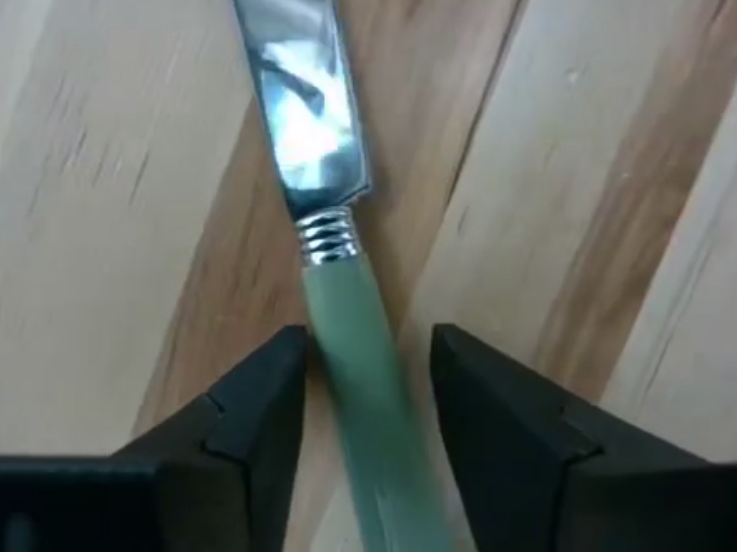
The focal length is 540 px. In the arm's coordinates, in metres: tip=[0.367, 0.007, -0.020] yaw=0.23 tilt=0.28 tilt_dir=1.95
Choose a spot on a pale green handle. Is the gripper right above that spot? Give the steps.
Pale green handle: at (388, 468)
Where the gripper would land: (377, 351)
Gap right in the picture ≈ 0.000 m
Gap up in the picture ≈ -0.016 m
Picture right, in the arm's axes = (cos(yaw), sin(yaw)) = (cos(0.23), sin(0.23)) = (0.974, 0.228)
Picture up, in the arm's axes = (-sin(yaw), cos(yaw)) = (-0.228, 0.974)
Move = gap right · picture right + gap up · picture up = 0.000 · (0.974, 0.228) + (-0.016) · (-0.228, 0.974) = (0.004, -0.016) m
Target = tip + move = (0.367, 0.007) + (0.004, -0.016) = (0.371, -0.009) m
Distance to move = √(0.004² + (-0.016)²) = 0.016 m
Lined up (within 0.02 m)? 0.016 < 0.02, so yes
